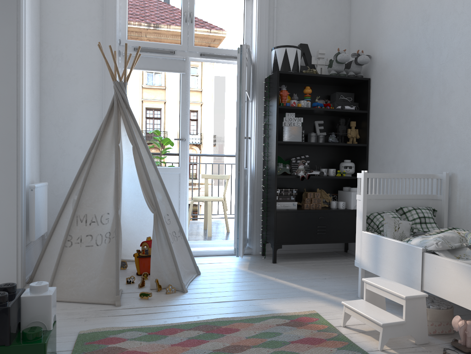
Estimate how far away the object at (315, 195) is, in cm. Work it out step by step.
Edge pixels: (302, 196), (332, 198)
Actual size ≈ 28.8 cm
Size in the image = sqrt((332 - 302)^2 + (198 - 196)^2) = 30 px
Focal length ≈ 410 px
Distance from the camera = focal length * actual size / size in the image = 410 * 28.8 / 30 = 393.6 cm
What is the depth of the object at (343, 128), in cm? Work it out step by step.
Edge pixels: (344, 118), (339, 142)
Actual size ≈ 24.0 cm
Size in the image = sqrt((344 - 339)^2 + (142 - 118)^2) = 25 px
Distance from the camera = focal length * actual size / size in the image = 410 * 24.0 / 25 = 393.6 cm
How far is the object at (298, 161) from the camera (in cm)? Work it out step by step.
Edge pixels: (289, 165), (309, 165)
Actual size ≈ 19.3 cm
Size in the image = 309 - 289 = 20 px
Distance from the camera = focal length * actual size / size in the image = 410 * 19.3 / 20 = 395.6 cm
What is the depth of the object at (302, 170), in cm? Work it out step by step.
Edge pixels: (301, 160), (307, 179)
Actual size ≈ 17.7 cm
Size in the image = sqrt((307 - 301)^2 + (179 - 160)^2) = 20 px
Distance from the camera = focal length * actual size / size in the image = 410 * 17.7 / 20 = 362.9 cm
